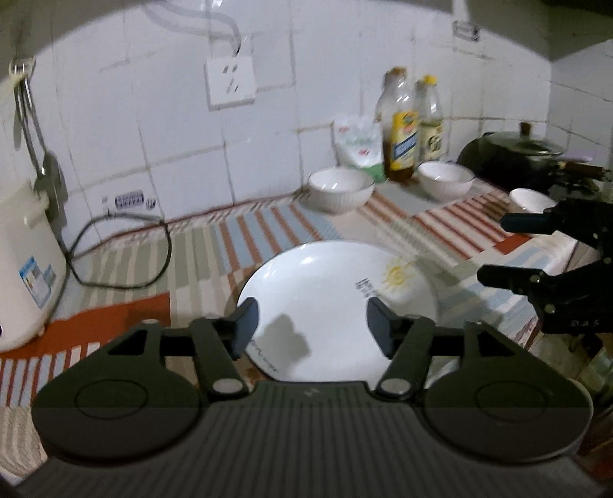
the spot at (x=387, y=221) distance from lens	0.488 meters.
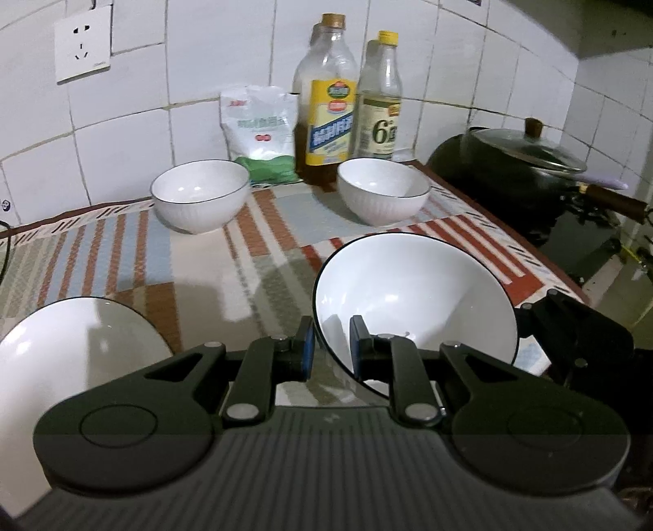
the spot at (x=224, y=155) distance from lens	0.434 meters.
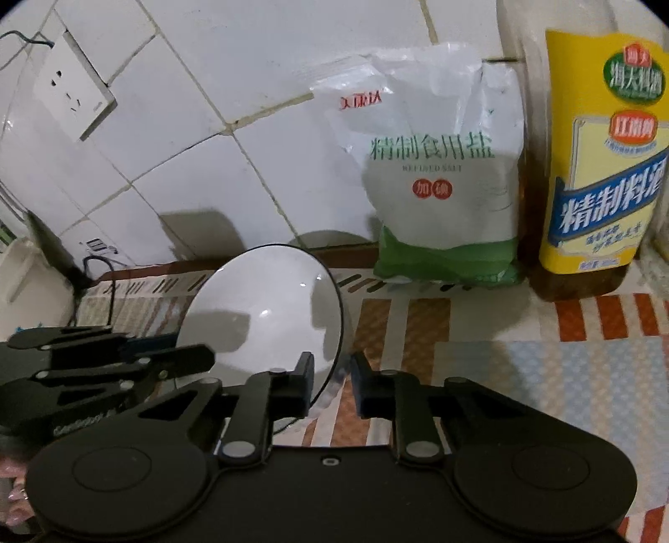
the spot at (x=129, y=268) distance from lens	0.428 meters.
